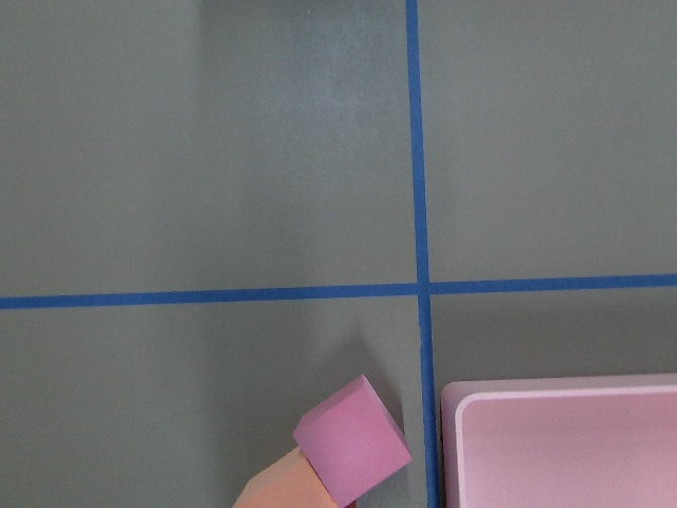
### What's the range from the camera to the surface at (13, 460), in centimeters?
~39.4 cm

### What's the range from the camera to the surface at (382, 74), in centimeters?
~41.9 cm

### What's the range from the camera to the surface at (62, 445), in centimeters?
~39.4 cm

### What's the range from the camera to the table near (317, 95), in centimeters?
~41.9 cm

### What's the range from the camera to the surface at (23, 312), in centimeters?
~40.5 cm

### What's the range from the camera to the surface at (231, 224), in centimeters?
~40.9 cm

